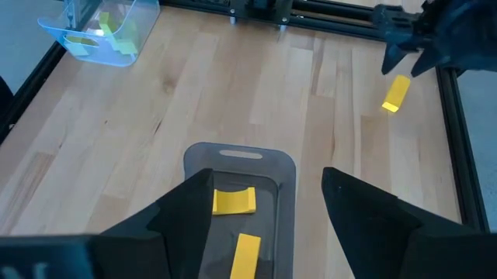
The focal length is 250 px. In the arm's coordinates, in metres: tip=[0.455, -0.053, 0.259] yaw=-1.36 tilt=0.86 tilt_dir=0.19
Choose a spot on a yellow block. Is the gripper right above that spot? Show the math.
Yellow block: pixel (244, 267)
Spot straight below the gripper: (252, 245)
Gap right in the picture ≈ -0.010 m
Gap up in the picture ≈ -0.027 m
Picture right, in the arm's axes = (cos(yaw), sin(yaw)) = (cos(-1.36), sin(-1.36)) = (0.209, -0.978)
Picture up, in the arm's axes = (-sin(yaw), cos(yaw)) = (0.978, 0.209)
Move = gap right × picture right + gap up × picture up = -0.010 × (0.209, -0.978) + (-0.027) × (0.978, 0.209) = (-0.028, 0.004) m
Target = tip + move = (0.455, -0.053) + (-0.028, 0.004) = (0.427, -0.049) m
Length of the move = √((-0.028)² + 0.004²) = 0.028 m
Lined up (within 0.02 m)? 0.028 ≥ 0.02, so no
